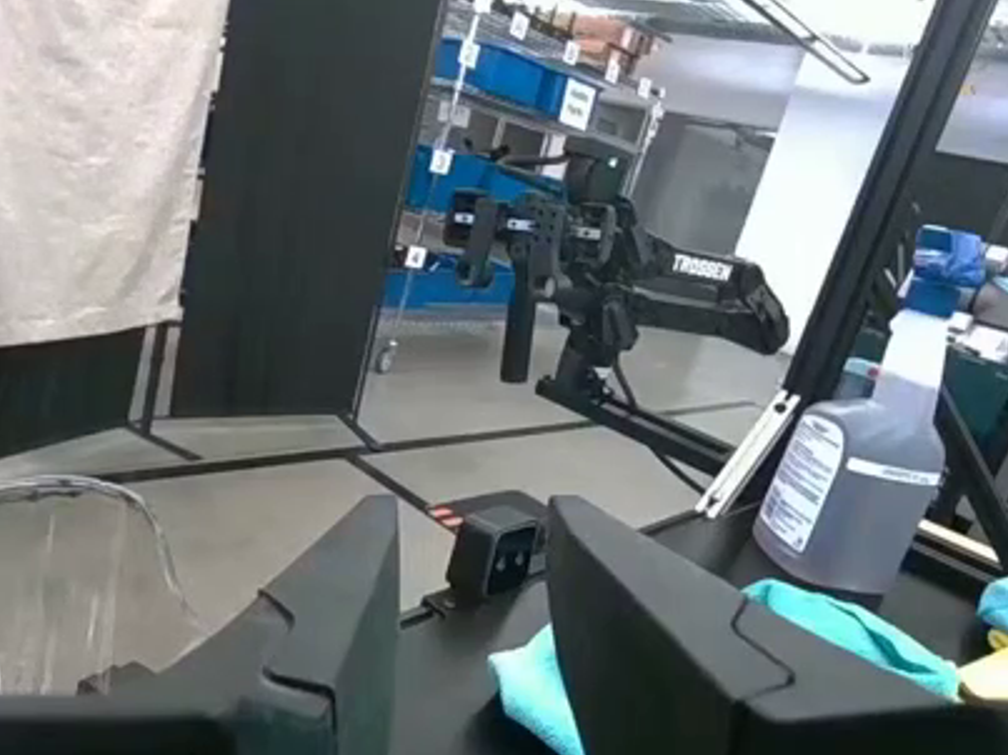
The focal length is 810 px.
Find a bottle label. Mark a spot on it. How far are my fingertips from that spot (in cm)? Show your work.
Where the fingertips would meet: at (480, 526), depth ≈ 10.9 cm
Bottle label: at (799, 493), depth ≈ 62.4 cm
Forward = object depth - fingertip depth = 62.4 - 10.9 = 51.5 cm
Right of the fingertips ≈ 29.7 cm
Down from the fingertips ≈ 6.3 cm
Straight-line distance = √(forward² + right² + down²) = √(51.5² + 29.7² + 6.3²) = 59.8 cm
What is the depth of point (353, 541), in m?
0.09
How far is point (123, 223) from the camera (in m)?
2.18
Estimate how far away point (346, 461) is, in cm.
284.5
